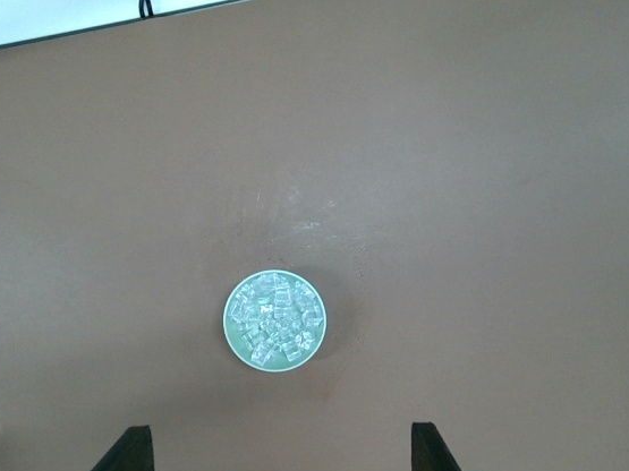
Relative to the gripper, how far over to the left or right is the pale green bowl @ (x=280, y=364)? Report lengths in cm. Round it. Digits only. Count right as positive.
-3

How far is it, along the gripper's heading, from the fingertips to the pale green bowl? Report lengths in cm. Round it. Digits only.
41

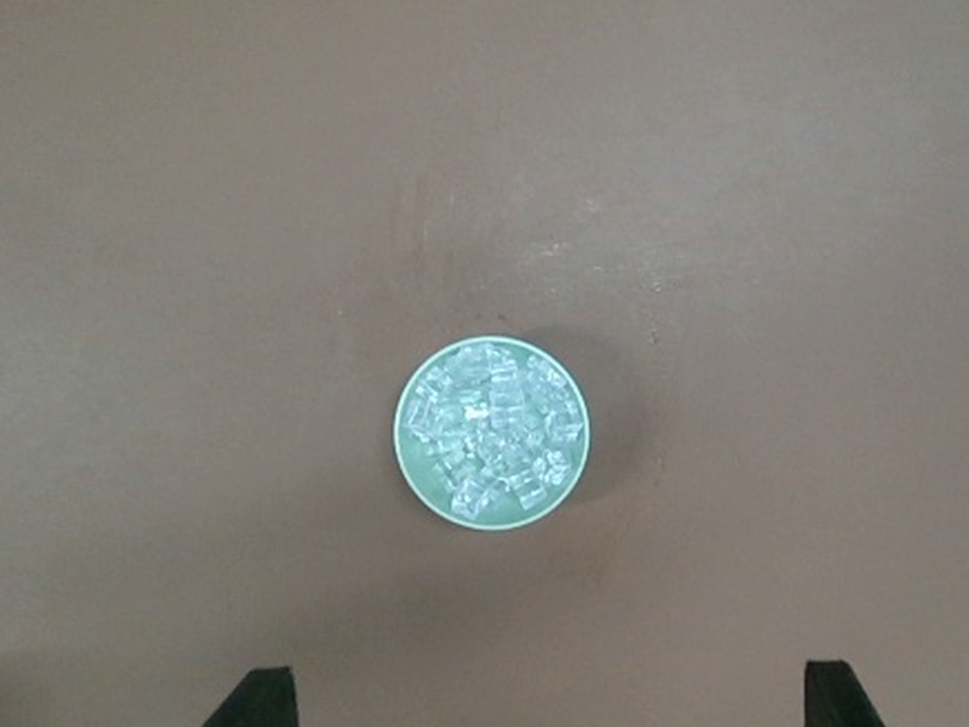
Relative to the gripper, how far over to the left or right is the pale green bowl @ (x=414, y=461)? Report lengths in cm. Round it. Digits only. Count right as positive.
-12

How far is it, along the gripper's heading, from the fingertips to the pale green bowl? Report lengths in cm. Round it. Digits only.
43

